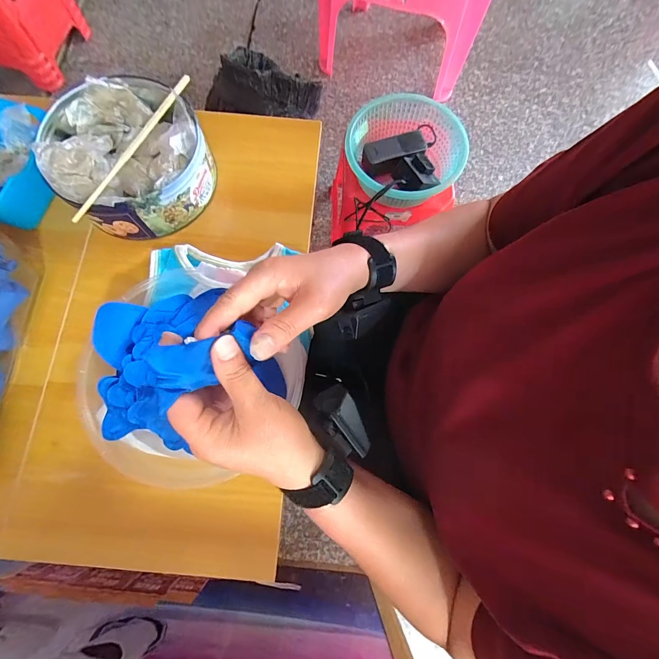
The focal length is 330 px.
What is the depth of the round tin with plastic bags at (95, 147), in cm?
43.3
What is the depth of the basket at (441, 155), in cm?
70.9
